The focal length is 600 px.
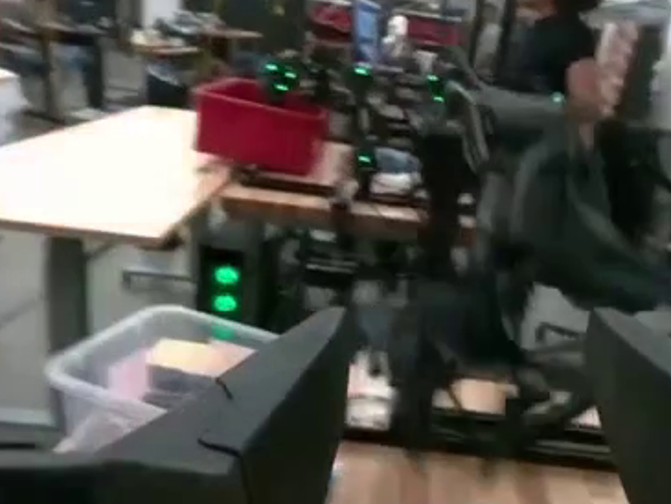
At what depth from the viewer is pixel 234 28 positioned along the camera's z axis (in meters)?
5.38

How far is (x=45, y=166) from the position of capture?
1.94 meters

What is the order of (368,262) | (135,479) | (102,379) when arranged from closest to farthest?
1. (135,479)
2. (102,379)
3. (368,262)

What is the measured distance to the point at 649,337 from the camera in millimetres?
86

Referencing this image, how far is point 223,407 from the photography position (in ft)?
0.23

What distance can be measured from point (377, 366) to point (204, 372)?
27.7 centimetres

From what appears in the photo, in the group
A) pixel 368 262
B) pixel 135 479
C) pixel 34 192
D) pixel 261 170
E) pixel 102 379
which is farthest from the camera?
pixel 368 262

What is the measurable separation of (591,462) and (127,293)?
259.2 cm

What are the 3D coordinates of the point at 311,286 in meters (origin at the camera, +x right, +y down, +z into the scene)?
(-0.098, 0.154, 2.778)

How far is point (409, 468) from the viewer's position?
2.426 feet

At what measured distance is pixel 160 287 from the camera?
10.093ft

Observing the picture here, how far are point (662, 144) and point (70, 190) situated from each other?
2323mm

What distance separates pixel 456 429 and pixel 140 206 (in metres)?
1.15

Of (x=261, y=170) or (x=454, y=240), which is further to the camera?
(x=261, y=170)

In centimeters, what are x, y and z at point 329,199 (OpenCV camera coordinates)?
(-1.1, -16.1, 184.4)

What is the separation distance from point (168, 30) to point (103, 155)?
3.72 metres

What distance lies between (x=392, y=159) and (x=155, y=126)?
1.16 metres

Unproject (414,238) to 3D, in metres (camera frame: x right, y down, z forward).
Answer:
(0.239, -0.041, 1.762)

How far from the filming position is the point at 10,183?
1747mm

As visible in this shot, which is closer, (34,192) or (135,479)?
(135,479)

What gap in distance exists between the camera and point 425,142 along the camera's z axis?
0.67 m

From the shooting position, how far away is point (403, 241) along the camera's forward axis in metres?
1.85

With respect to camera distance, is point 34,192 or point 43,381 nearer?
point 34,192
